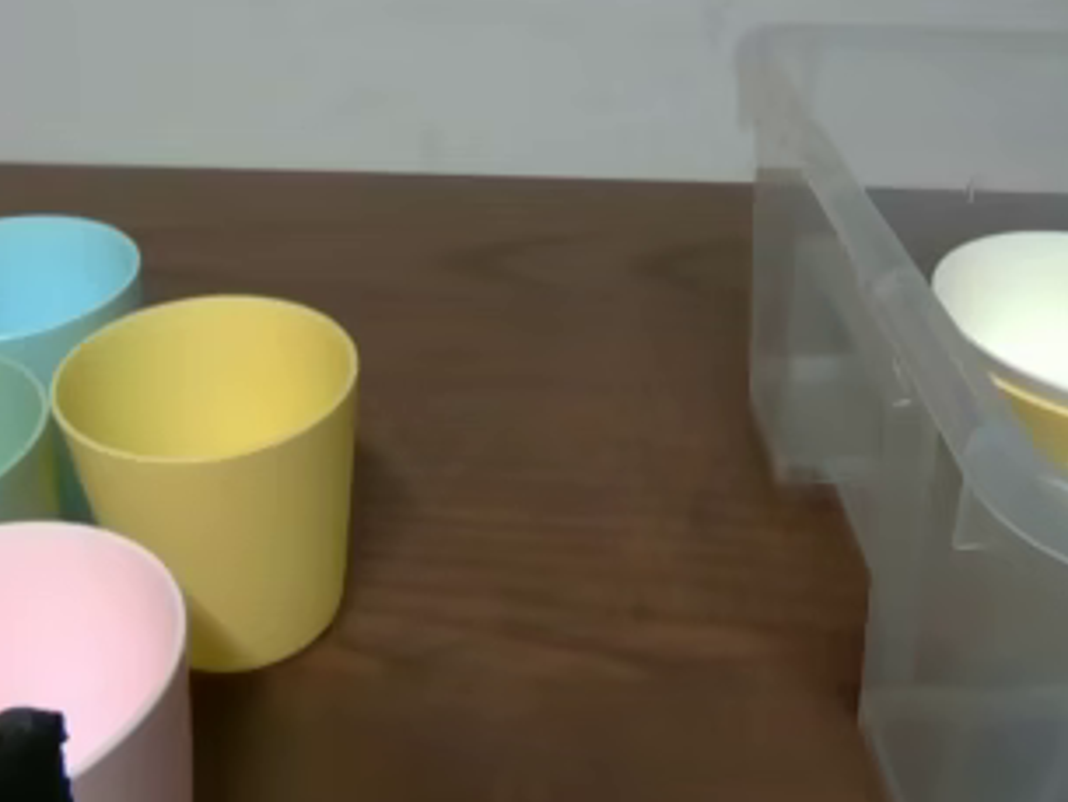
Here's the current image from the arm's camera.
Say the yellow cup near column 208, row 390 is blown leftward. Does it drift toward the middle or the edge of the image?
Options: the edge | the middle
the edge
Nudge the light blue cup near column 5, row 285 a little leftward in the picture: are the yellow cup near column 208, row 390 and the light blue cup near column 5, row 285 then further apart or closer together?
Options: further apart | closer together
further apart
